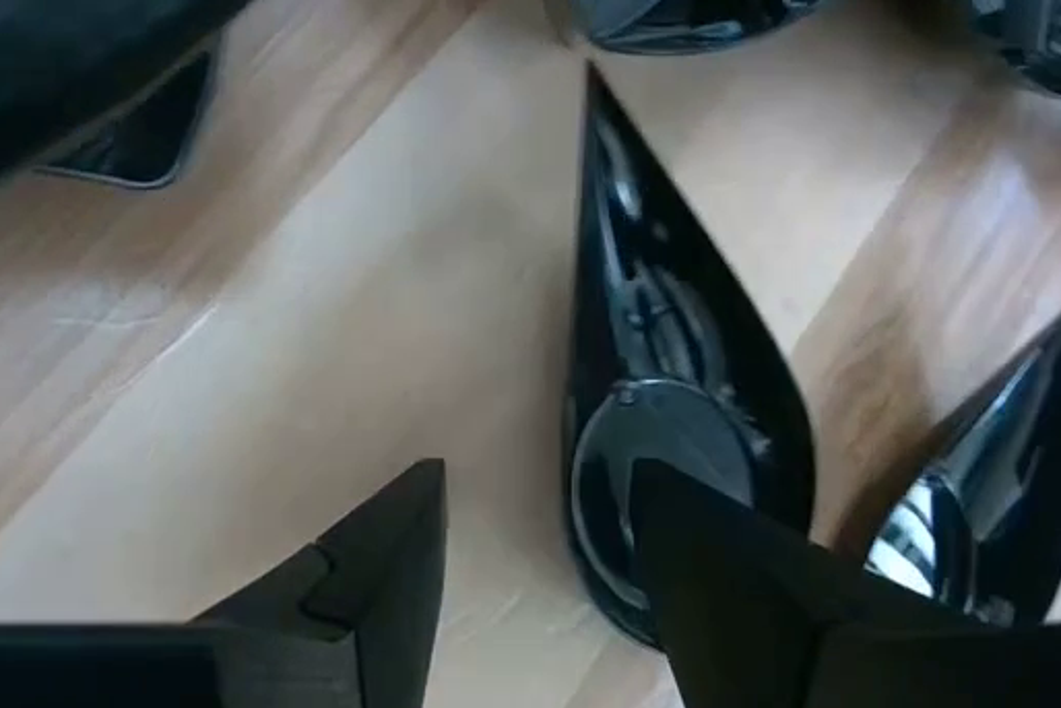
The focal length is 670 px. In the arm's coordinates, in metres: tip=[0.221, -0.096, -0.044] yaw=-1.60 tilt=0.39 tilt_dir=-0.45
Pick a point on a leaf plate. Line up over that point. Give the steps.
Leaf plate: pixel (673, 395)
Spot straight below the gripper: (543, 494)
Error right in the image ≈ 0.022 m
Error up in the image ≈ 0.017 m
Image right, in the arm's axes = (cos(yaw), sin(yaw)) = (cos(-1.60), sin(-1.60)) = (-0.029, -1.000)
Image up, in the arm's axes = (-sin(yaw), cos(yaw)) = (1.000, -0.029)
Move = error right × image right + error up × image up = 0.022 × (-0.029, -1.000) + 0.017 × (1.000, -0.029) = (0.016, -0.022) m
Goal = tip + move = (0.221, -0.096) + (0.016, -0.022) = (0.237, -0.118) m
Distance to move = √(0.016² + (-0.022)²) = 0.027 m
Lined up already (within 0.02 m)? 0.027 ≥ 0.02, so no
